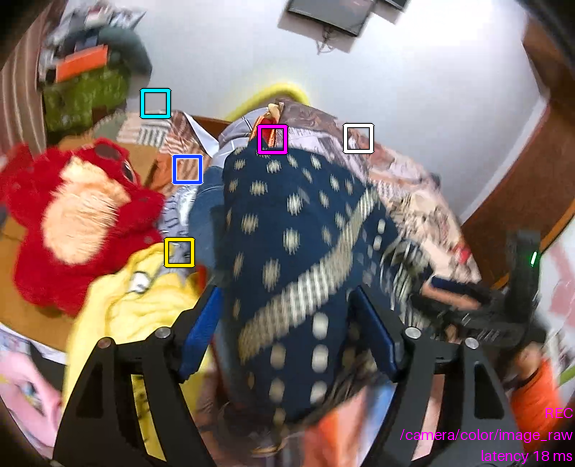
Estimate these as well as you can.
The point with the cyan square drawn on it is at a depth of 1029 mm.
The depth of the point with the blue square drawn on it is 588 mm.
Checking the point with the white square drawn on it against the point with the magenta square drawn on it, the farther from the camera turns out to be the point with the white square drawn on it.
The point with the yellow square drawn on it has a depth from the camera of 308 mm.
